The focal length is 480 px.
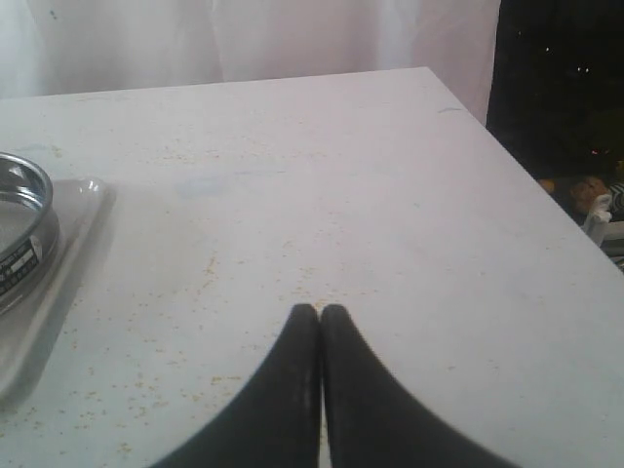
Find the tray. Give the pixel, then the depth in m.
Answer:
[83,209], 0.443 m

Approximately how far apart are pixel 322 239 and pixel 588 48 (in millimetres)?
1740

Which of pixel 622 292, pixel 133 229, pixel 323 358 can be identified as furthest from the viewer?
pixel 133 229

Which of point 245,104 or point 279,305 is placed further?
point 245,104

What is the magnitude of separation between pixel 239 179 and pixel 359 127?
0.172 m

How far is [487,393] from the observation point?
11.13 inches

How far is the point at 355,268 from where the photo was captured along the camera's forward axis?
1.222 ft

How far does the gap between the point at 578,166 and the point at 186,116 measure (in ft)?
5.908

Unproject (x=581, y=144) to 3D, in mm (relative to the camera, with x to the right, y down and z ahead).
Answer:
(1066, -268, 1911)

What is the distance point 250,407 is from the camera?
75 mm

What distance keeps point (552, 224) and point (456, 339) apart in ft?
0.530

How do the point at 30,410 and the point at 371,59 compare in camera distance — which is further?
the point at 371,59

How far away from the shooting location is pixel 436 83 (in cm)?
67.6

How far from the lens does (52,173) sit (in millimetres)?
507

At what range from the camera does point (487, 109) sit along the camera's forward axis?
2.700 ft

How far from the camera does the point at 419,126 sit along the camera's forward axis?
570 mm

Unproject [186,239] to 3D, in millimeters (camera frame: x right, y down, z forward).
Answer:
(-105, 23, 408)

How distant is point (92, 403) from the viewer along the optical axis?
286 mm
